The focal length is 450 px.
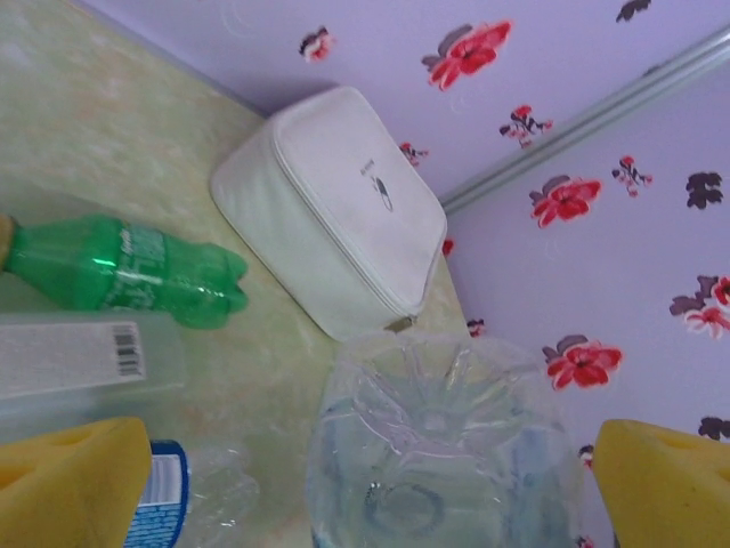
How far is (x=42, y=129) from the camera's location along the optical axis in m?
0.313

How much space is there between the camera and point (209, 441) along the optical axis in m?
0.310

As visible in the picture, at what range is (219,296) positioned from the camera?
0.308m

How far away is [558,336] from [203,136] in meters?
0.606

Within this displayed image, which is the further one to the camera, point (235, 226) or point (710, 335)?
point (710, 335)

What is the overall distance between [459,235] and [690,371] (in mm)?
430

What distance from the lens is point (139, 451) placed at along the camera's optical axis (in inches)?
3.55

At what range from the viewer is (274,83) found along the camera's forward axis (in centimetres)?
55.0

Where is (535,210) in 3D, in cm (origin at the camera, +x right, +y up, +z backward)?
(30.3, 11.2, -79.4)

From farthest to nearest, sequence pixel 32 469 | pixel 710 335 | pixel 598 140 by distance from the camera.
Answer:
1. pixel 598 140
2. pixel 710 335
3. pixel 32 469

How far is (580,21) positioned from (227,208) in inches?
20.27

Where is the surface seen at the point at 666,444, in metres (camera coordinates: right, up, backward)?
(0.054, -0.030, -0.079)

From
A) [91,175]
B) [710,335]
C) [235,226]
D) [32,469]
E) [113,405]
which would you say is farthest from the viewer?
[710,335]

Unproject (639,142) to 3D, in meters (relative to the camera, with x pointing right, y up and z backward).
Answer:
(0.439, 0.210, -0.710)

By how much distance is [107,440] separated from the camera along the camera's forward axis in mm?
78

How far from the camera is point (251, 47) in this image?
1.642 feet

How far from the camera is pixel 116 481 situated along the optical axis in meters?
0.082

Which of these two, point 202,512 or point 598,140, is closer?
point 202,512

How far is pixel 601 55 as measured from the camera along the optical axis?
63.9cm

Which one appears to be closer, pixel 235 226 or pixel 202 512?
pixel 202 512

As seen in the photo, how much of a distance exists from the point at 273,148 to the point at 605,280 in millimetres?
576

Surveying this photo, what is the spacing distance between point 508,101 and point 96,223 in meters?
0.613

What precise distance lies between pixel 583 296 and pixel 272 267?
20.90 inches
